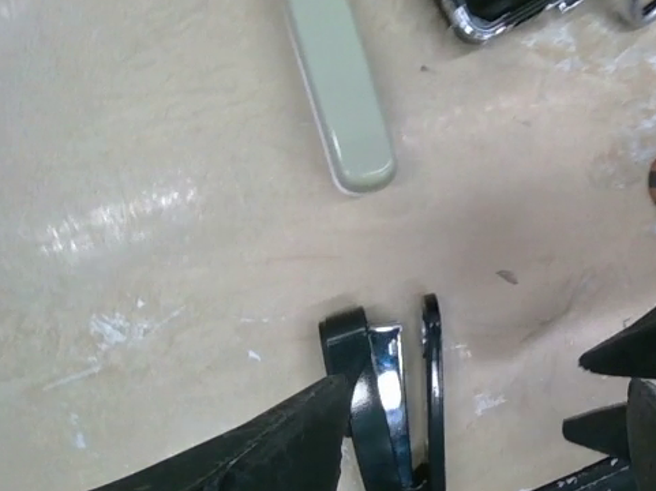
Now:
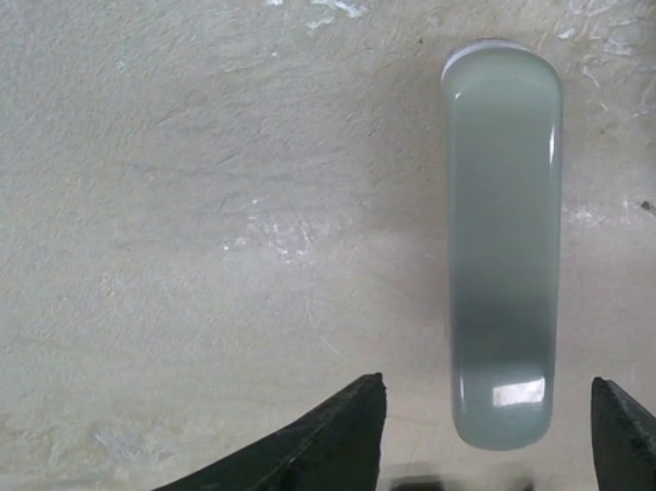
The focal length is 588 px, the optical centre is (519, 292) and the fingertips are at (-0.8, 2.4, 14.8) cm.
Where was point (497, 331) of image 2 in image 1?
[344, 106]
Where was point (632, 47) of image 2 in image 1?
out of view
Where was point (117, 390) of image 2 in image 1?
[107, 274]
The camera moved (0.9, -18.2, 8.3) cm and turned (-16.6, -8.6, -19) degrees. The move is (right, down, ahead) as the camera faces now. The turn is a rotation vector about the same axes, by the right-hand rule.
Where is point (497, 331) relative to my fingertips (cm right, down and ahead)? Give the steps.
Same point in image 1: (344, 106)
Lens distortion: small
Corrected for the turn = (344, 106) rotated by (16.6, 8.6, 19) degrees = (524, -137)
Parallax in y = -137 - 331 = -468 px
Pixels from centre = -137 - 292 = -429 px
Depth = (focal length * move down - pixels from centre * move ahead) / parallax = (588 * (-18.2) - (-429) * 8.3) / (-468) = (-10701.6 - (-3560.7)) / (-468) = -7140.9 / (-468) = 15.3 cm
Right of the camera = (x - centre x) * depth / focal length = (497 - 519) * 15.3 / 588 = -0.6 cm
Down from the camera = (y - centre y) * depth / focal length = (331 - 292) * 15.3 / 588 = 1.0 cm
Offset = (right, down, depth) - fingertips = (-0.6, 1.0, 15.3) - (-0.8, 2.4, 14.8) = (0.2, -1.4, 0.5) cm
Would the fingertips close on that exact spot? maybe
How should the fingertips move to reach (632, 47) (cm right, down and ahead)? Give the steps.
Same point in image 1: out of view, so can't triangulate
Estimated depth: about 16.2 cm
Right of the camera = (x - centre x) * depth / focal length = (632 - 519) * 16.2 / 588 = 3.1 cm
Down from the camera = (y - centre y) * depth / focal length = (47 - 292) * 16.2 / 588 = -6.8 cm
Offset = (right, down, depth) - fingertips = (3.1, -6.8, 16.2) - (-0.8, 2.4, 14.8) = (3.9, -9.2, 1.4) cm
Would the fingertips close on that exact spot? no
